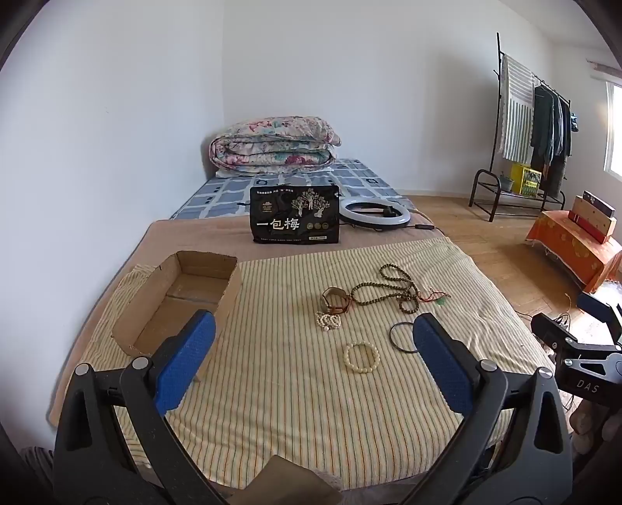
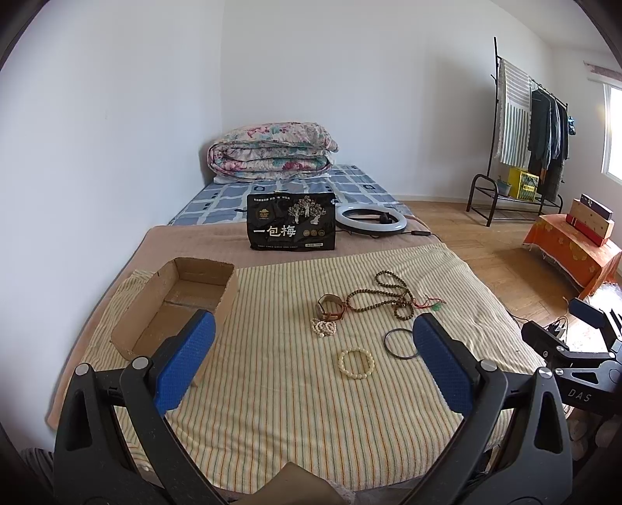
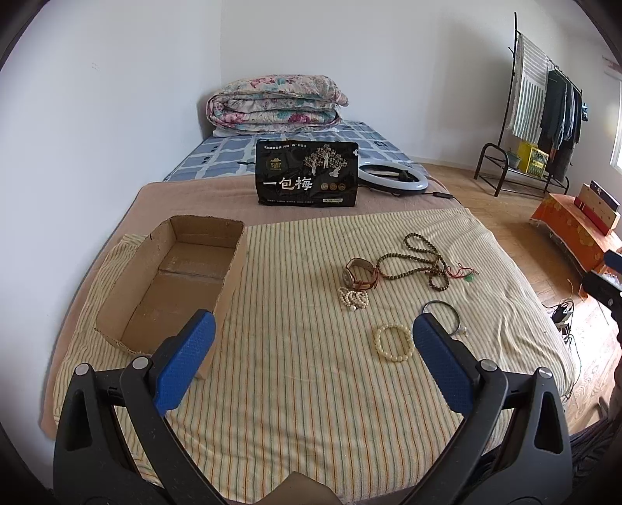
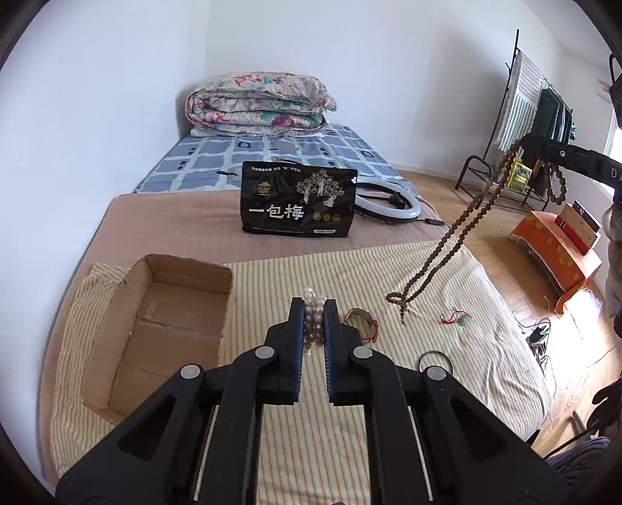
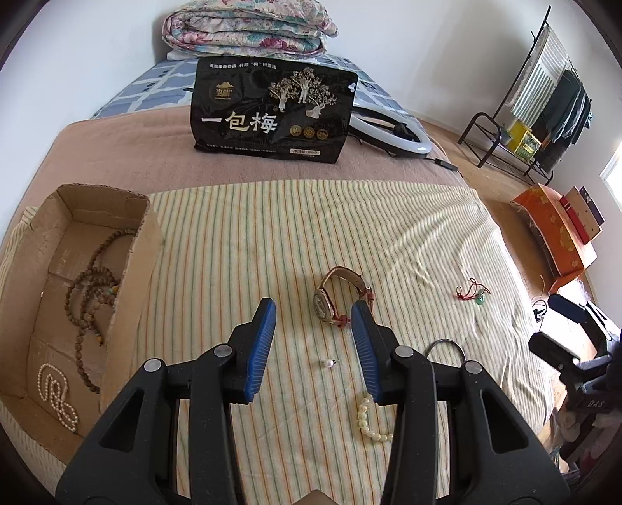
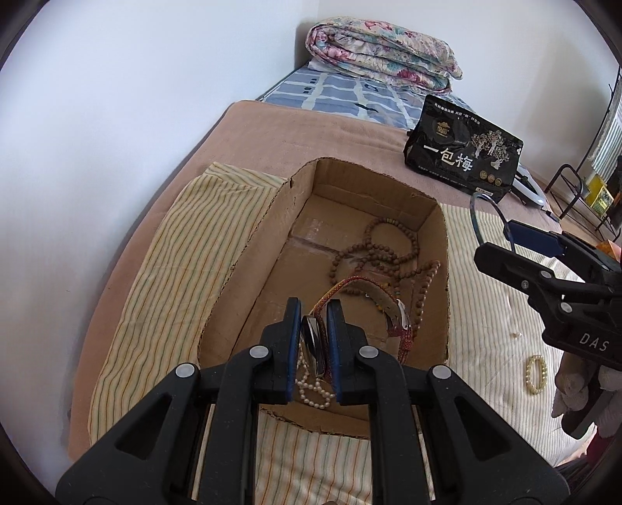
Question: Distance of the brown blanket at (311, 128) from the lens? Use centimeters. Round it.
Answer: Roughly 45 cm.

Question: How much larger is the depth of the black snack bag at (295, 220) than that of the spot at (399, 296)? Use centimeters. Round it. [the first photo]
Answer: 17 cm behind.

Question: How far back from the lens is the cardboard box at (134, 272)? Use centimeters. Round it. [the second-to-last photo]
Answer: I'd say 16 cm.

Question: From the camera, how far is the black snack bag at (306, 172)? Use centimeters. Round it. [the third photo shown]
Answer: It's 53 cm away.

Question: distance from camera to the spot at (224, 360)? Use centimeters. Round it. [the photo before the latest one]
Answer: It's about 7 cm away.

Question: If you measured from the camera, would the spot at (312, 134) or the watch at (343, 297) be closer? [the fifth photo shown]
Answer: I'd say the watch at (343, 297).

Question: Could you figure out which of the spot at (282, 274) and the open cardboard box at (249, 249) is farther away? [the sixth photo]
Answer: The more distant is the spot at (282, 274).

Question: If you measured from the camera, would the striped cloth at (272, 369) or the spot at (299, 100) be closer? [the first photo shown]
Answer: The striped cloth at (272, 369), it seems.

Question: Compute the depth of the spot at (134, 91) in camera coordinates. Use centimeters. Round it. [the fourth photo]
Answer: It's roughly 47 cm from the lens.

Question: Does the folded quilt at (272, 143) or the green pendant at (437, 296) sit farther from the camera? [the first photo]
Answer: I think the folded quilt.

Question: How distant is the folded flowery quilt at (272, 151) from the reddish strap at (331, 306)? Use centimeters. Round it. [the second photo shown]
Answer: approx 106 cm

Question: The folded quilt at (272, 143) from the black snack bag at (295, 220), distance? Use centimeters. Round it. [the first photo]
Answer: Roughly 81 cm.

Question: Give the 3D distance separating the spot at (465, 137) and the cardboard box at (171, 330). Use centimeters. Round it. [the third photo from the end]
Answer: They're about 245 cm apart.

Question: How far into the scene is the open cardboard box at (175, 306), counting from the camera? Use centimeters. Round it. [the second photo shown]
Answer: 43 cm.

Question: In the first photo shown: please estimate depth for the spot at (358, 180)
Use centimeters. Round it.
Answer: It's about 126 cm away.

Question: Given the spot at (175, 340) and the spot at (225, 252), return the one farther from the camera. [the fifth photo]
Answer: The spot at (225, 252) is further.

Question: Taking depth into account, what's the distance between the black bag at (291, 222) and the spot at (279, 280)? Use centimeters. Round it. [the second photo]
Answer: Close to 17 cm.

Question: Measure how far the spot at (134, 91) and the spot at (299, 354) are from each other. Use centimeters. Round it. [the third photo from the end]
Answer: About 85 cm, straight-line.

